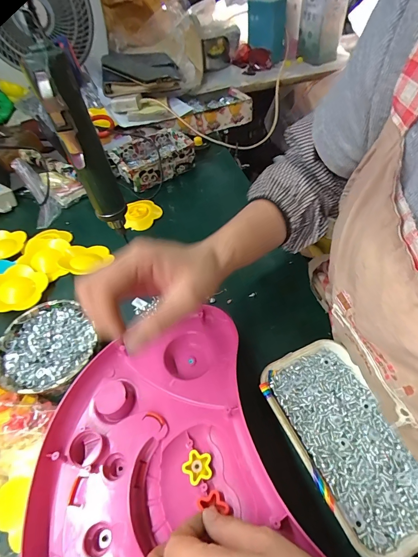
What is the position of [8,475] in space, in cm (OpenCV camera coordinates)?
(-19.0, 18.7, 28.9)

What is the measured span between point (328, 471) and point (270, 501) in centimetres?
6.6

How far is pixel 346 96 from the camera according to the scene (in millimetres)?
256

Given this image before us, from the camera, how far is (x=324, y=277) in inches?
16.63

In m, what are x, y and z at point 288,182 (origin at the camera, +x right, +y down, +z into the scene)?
(0.089, -0.107, 0.341)

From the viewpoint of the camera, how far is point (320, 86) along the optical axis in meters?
0.804

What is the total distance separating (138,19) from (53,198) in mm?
949

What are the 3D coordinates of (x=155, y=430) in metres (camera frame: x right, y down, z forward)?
(-0.050, 0.145, 0.289)

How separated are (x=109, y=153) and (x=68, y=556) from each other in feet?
1.931

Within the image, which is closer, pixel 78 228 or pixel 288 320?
pixel 288 320

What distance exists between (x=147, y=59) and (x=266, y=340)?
0.827 m

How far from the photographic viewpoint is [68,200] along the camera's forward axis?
58.2 centimetres

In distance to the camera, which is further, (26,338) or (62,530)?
(26,338)

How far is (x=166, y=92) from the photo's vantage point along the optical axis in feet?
2.344

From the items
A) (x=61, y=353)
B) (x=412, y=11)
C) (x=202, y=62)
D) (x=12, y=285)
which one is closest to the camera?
(x=412, y=11)

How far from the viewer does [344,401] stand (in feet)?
1.028

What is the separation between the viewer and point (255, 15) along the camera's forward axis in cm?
84.4

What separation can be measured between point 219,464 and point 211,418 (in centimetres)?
3.9

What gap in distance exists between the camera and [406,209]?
17.7cm

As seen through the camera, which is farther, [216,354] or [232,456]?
[216,354]

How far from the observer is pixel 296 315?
40.7cm

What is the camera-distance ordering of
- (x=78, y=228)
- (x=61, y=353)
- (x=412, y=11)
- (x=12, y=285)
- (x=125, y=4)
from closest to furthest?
1. (x=412, y=11)
2. (x=61, y=353)
3. (x=12, y=285)
4. (x=78, y=228)
5. (x=125, y=4)

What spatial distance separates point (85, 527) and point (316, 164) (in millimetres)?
404
